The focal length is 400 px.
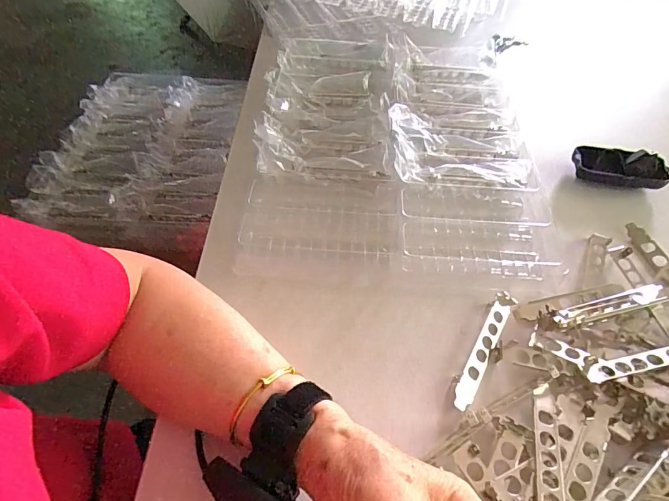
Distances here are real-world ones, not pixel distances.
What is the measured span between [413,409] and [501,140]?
1.152 ft

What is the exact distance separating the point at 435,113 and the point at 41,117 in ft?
2.371

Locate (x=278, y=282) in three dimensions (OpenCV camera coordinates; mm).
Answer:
(-57, 33, 412)

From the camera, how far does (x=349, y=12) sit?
2.266ft

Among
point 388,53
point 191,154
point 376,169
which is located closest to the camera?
point 376,169

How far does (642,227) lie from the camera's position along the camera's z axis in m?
0.440

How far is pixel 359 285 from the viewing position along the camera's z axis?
1.339 feet

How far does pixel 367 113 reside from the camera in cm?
51.7

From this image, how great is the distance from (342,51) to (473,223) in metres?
0.349

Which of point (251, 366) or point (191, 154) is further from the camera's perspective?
point (191, 154)

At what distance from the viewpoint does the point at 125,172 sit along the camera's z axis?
73.6 cm

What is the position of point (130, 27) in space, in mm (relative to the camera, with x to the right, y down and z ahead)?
(-1024, -1128, 2082)

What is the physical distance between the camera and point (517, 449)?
12.13 inches

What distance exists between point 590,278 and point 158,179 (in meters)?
0.679

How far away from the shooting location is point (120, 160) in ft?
2.450

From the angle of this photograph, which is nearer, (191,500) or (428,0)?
(191,500)

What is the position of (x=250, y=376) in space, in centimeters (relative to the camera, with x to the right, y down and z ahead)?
(-5.9, 8.9, 28.7)

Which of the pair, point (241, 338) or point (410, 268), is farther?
point (410, 268)

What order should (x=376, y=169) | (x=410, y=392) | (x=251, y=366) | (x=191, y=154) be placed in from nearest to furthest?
(x=251, y=366) < (x=410, y=392) < (x=376, y=169) < (x=191, y=154)

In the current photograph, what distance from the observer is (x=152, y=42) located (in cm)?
201.2

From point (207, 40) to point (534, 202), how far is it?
1.867 meters

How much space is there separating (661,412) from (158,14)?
8.037 feet

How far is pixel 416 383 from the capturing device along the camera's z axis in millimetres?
348
